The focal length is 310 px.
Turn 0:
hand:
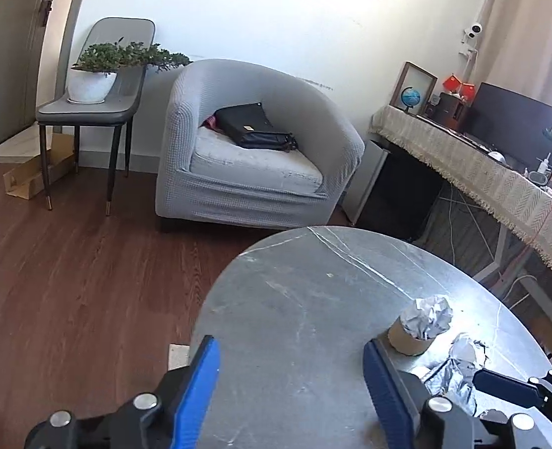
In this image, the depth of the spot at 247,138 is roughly 112.1 centimetres.
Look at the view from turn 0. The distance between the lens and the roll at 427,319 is 21.8 centimetres.
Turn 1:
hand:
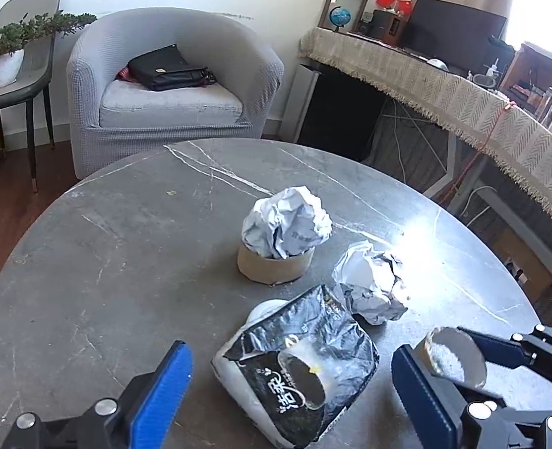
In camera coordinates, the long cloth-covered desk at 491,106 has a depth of 66.0 centimetres.
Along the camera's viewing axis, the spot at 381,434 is 12.4 centimetres out.
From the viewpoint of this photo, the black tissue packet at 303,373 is 11.4 centimetres away.
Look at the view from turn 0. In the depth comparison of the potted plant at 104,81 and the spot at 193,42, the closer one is the potted plant at 104,81.
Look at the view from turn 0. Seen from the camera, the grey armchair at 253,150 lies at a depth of 111.6 centimetres.
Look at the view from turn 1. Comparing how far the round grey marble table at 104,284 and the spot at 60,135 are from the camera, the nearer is the round grey marble table at 104,284.
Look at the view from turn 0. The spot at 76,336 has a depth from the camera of 65.2 centimetres.
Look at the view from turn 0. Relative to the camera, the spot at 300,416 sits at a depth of 16.8 centimetres.
